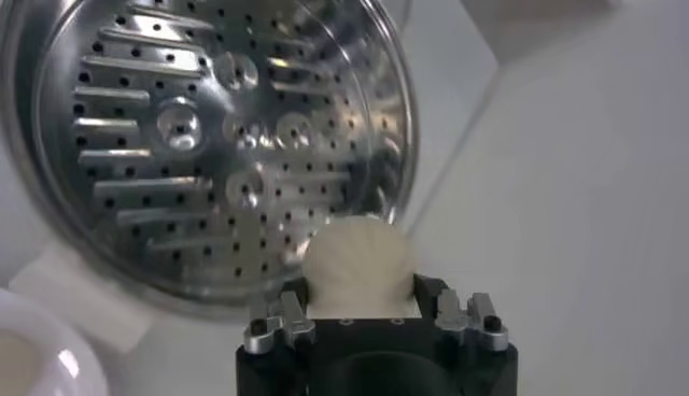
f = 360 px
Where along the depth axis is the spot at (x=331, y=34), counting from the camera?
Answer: Approximately 35.1 cm.
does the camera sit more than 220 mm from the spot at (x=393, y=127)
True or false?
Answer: true
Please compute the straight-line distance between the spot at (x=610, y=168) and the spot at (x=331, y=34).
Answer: The distance is about 38.7 cm.
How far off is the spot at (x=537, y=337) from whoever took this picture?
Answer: Roughly 39.0 cm.
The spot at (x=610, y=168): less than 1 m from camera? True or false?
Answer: true
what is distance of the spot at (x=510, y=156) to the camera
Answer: Maybe 58.2 cm.
